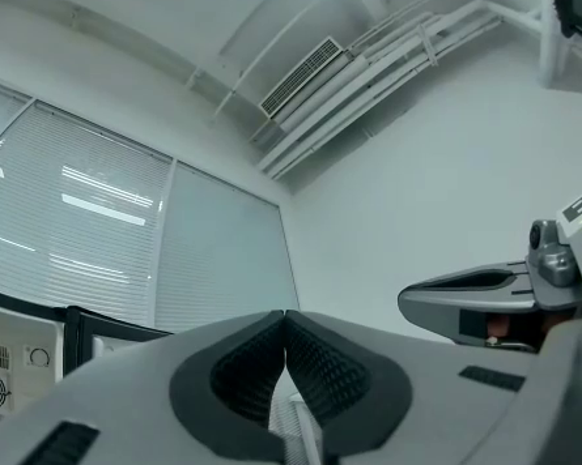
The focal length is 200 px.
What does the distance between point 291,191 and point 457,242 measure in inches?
67.17

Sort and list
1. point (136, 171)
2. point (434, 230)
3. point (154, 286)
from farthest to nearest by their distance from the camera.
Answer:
point (434, 230) → point (136, 171) → point (154, 286)

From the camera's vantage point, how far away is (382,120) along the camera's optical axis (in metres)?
1.673

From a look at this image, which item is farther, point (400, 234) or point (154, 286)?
point (400, 234)

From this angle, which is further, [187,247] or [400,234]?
[400,234]

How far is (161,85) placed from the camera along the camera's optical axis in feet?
4.478

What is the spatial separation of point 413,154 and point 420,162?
0.314 feet

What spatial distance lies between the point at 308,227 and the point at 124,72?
2293 millimetres

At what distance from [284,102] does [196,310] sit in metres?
1.692

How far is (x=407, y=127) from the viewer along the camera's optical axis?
1.491 m

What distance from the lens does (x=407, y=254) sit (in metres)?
1.336

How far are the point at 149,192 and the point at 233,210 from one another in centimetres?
63.7

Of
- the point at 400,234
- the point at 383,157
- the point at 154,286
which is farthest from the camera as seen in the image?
the point at 383,157

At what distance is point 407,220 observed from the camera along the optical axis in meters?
1.382

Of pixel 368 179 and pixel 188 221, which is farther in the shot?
pixel 368 179

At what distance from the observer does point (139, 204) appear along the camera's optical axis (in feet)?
3.105

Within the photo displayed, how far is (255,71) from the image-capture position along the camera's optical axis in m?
1.614

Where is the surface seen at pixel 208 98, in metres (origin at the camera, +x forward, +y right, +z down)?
(1.835, -0.932, -1.513)

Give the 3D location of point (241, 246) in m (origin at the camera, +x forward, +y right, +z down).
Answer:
(1.416, -0.361, 0.104)

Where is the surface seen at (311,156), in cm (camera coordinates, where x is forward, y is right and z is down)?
(219.6, 25.1, -89.1)

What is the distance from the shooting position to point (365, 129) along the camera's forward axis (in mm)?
1780

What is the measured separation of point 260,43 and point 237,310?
228.0cm

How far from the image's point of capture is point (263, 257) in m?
1.535
